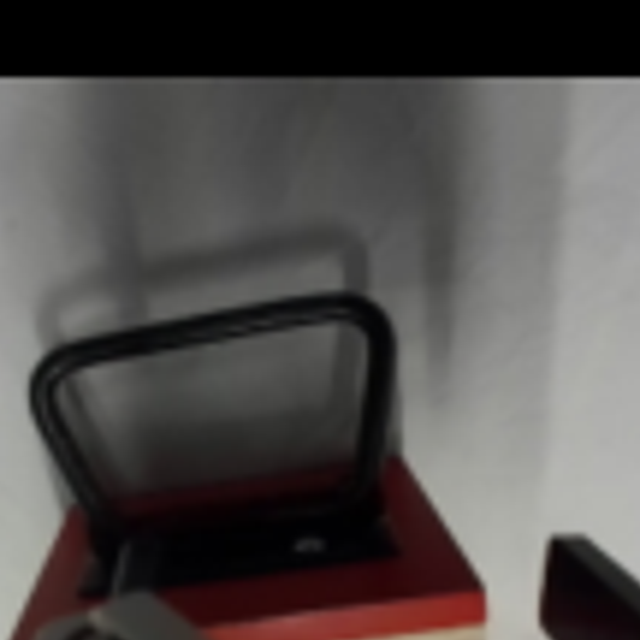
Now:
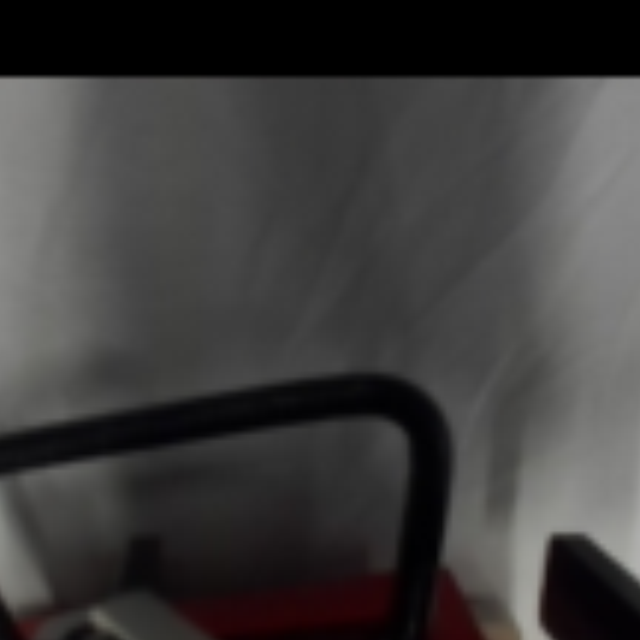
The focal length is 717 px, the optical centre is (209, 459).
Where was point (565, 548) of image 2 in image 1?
on the gripper
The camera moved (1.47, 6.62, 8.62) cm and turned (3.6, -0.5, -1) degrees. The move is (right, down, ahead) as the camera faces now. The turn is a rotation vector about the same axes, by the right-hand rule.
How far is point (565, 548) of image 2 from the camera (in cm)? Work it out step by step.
In image 1: it moves with the camera, so can't triangulate
Estimated depth: about 13.4 cm
